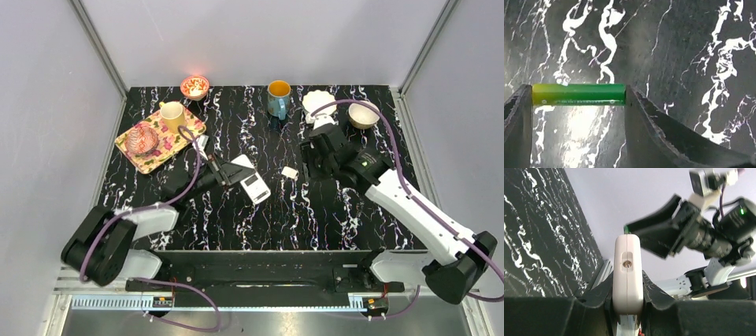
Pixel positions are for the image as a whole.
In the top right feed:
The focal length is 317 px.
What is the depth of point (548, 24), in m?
0.357
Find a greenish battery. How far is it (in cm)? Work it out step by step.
Location: (579, 93)
Edge pixels: (578, 84), (578, 105)
Size in pixels = 105 − 84 = 21 px
Physical size ≈ 1.0 cm
Depth = focal length × physical size ÷ size in pixels = 317 × 1.0 ÷ 21 = 15.1 cm
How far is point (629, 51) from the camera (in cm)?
35.7
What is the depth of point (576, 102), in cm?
14.6
